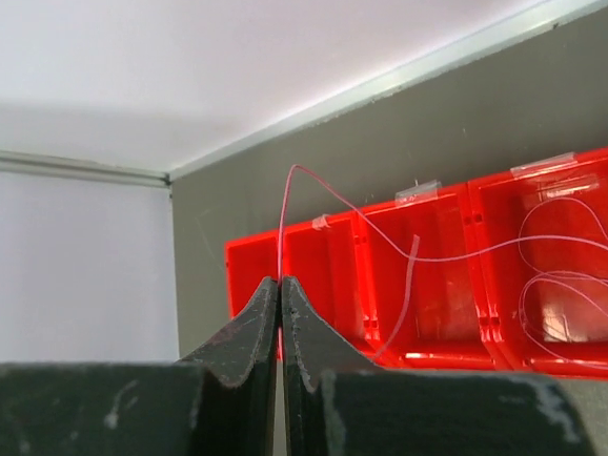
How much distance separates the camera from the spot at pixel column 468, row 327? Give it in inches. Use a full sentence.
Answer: Relative to the camera, the spot at pixel column 468, row 327 sits at a depth of 17.2 in.
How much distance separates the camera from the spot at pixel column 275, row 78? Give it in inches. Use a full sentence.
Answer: Relative to the camera, the spot at pixel column 275, row 78 sits at a depth of 20.8 in.
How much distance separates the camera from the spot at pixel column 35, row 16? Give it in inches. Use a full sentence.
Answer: Relative to the camera, the spot at pixel column 35, row 16 sits at a depth of 14.9 in.
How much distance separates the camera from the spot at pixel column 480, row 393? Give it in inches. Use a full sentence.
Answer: Relative to the camera, the spot at pixel column 480, row 393 sits at a depth of 1.3 in.
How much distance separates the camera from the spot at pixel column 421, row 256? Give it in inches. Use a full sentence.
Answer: Relative to the camera, the spot at pixel column 421, row 256 sits at a depth of 18.7 in.
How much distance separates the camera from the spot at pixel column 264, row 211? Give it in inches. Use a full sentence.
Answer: Relative to the camera, the spot at pixel column 264, row 211 sits at a depth of 26.3 in.
